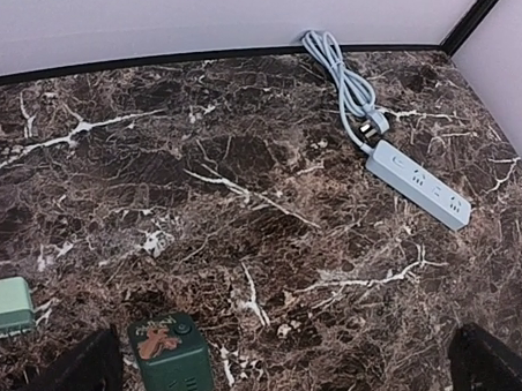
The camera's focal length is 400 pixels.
The cube @ 8,294 lies to the gripper's left.
Moving straight along its axis, the tool tip reaches the level of the cube @ 8,294 after 133 mm.
